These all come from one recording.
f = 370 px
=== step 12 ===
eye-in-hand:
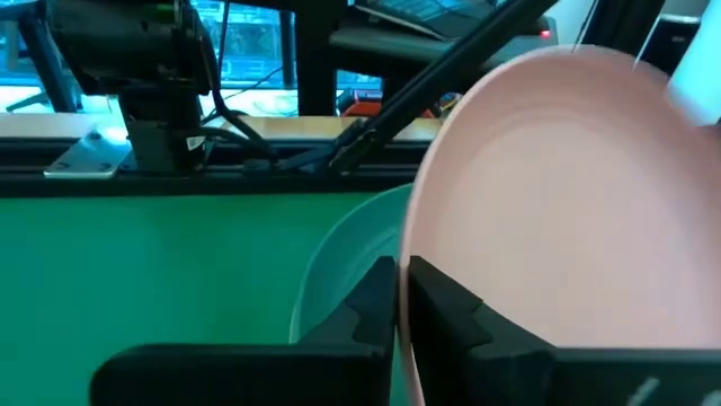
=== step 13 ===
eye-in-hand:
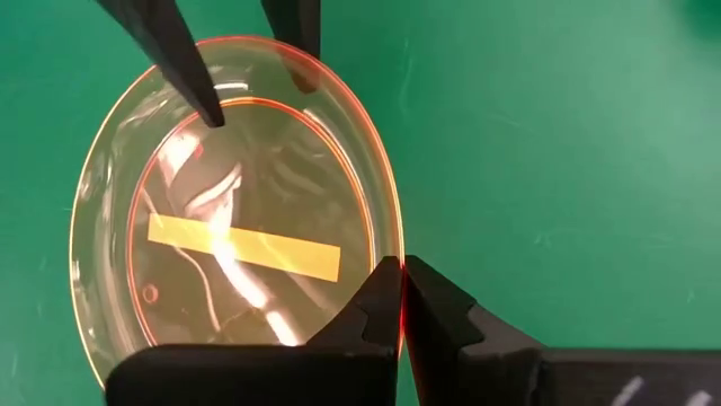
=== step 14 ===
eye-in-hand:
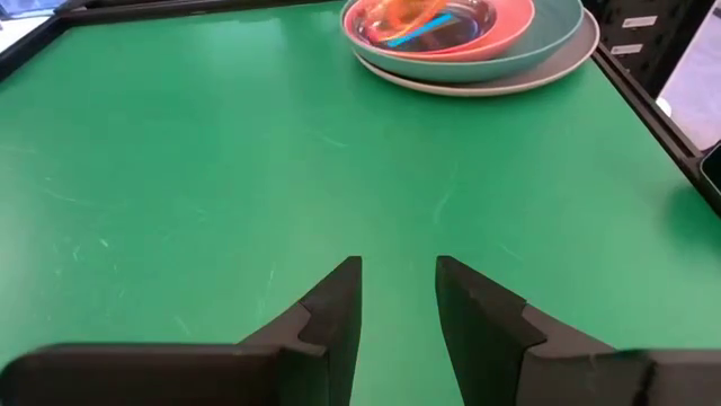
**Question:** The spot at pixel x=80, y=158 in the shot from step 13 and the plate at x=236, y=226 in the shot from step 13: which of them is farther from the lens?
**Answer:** the spot at pixel x=80, y=158 in the shot from step 13

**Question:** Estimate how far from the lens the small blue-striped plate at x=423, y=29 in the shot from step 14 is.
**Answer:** about 396 mm

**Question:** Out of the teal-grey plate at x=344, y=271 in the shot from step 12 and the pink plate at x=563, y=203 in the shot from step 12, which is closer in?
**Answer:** the pink plate

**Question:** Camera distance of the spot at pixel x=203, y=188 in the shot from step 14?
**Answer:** about 301 mm

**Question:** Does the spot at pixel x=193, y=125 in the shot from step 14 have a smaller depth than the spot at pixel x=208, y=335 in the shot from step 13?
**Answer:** no

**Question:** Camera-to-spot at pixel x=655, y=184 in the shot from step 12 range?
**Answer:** about 153 mm

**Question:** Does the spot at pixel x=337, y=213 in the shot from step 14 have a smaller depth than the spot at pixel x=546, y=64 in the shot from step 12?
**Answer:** no

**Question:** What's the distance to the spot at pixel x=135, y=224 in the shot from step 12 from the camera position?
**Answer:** about 262 mm

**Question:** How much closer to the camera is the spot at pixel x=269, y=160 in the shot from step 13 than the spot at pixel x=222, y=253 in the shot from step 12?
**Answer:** 83 mm

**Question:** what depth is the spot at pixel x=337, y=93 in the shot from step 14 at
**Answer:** about 375 mm

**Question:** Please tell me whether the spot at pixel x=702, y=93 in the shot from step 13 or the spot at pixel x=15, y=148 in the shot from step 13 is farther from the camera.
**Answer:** the spot at pixel x=15, y=148 in the shot from step 13

